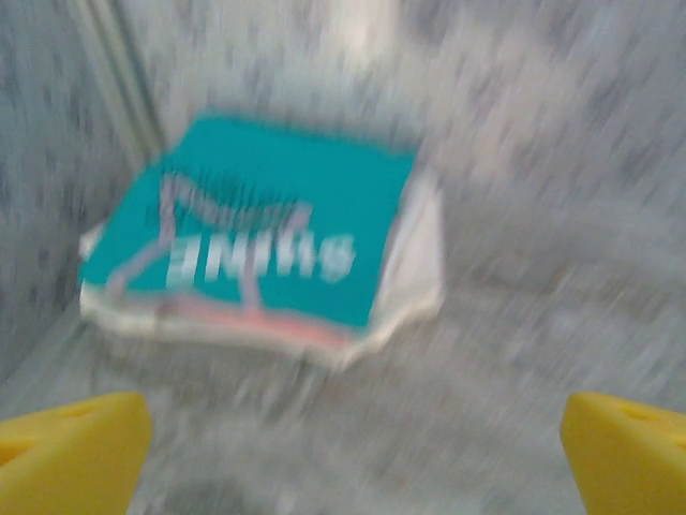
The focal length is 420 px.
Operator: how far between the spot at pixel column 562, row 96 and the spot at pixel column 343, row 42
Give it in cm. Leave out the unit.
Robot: 21.9
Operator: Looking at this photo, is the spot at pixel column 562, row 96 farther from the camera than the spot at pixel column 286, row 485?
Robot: Yes.
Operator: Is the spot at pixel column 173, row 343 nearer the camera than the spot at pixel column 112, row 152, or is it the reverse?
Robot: spot at pixel column 173, row 343
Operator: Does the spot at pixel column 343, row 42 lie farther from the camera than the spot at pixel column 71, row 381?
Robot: Yes.
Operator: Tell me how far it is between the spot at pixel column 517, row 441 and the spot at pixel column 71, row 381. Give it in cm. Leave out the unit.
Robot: 30.2
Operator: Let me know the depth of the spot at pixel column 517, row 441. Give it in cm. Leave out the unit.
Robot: 25.9
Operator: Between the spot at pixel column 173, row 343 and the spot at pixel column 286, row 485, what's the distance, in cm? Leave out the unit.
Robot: 13.8
